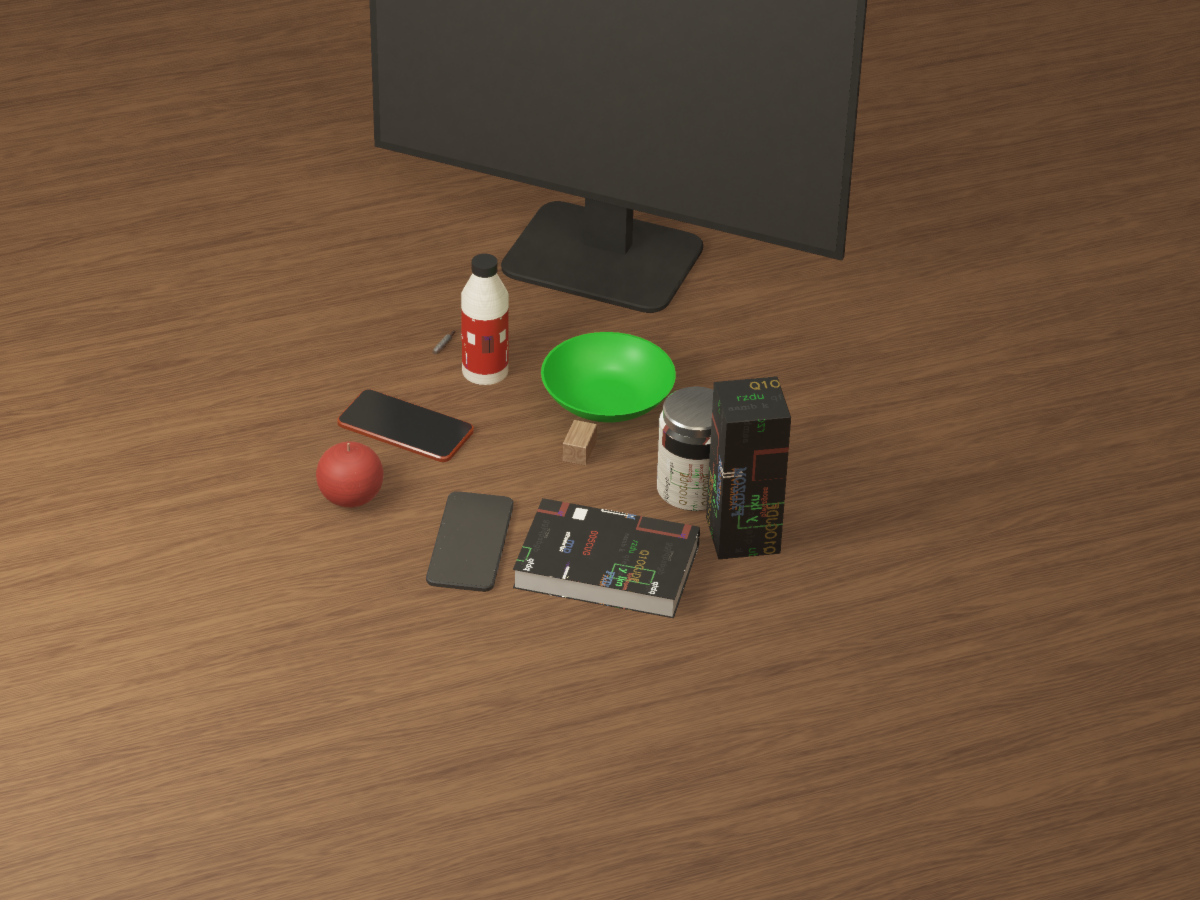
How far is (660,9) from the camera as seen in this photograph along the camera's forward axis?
3.429 meters

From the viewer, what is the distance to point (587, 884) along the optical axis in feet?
9.502

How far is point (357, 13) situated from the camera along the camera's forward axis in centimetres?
412.6

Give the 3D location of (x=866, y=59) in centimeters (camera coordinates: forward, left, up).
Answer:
(406.1, -36.5, 53.5)

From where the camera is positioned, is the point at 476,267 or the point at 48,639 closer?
the point at 48,639

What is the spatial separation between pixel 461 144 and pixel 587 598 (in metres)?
0.722

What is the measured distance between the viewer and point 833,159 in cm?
346.5

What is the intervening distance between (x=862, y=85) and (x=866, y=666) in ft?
3.720

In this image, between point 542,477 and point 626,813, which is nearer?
point 626,813

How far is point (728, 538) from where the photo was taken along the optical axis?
324.7 cm

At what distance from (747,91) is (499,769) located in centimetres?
90.6

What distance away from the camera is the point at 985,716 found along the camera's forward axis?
10.125 feet

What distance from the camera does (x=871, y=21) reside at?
4137mm

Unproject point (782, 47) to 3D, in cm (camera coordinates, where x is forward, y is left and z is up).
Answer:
(339.8, -20.9, 46.2)

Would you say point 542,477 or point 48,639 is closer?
point 48,639

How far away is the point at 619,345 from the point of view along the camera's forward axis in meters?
3.512

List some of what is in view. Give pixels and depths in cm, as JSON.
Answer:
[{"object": "box", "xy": [748, 467], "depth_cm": 318.5}, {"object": "bottle", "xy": [485, 323], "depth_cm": 343.7}]

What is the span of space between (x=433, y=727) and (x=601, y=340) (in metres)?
0.640
